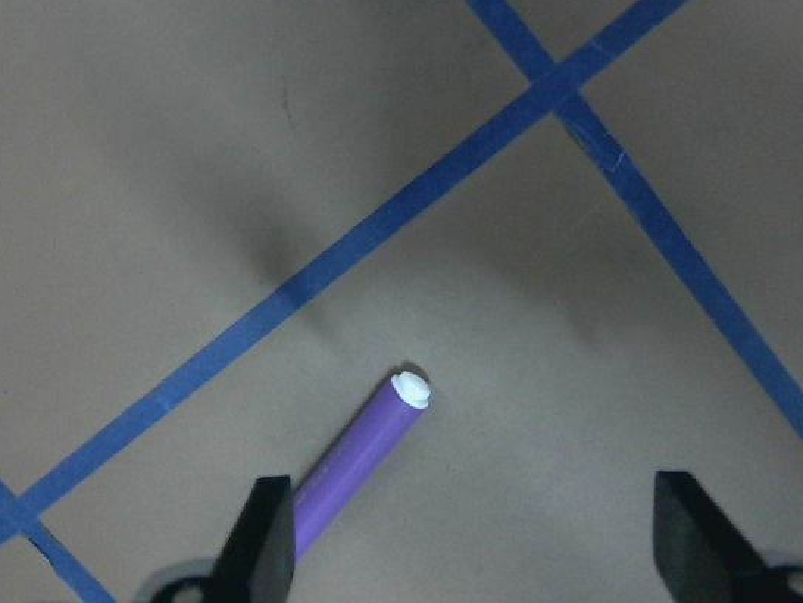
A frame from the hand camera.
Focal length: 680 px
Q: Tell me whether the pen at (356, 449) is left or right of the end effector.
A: left
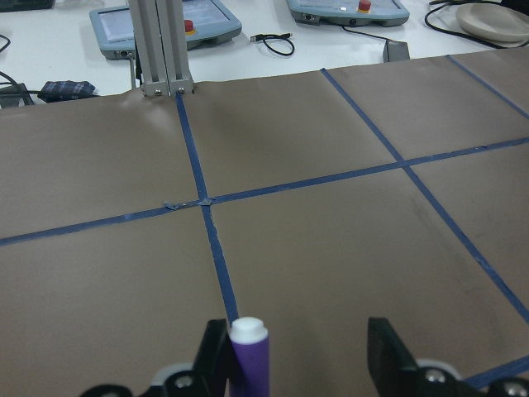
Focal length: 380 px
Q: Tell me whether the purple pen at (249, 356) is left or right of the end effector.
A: left
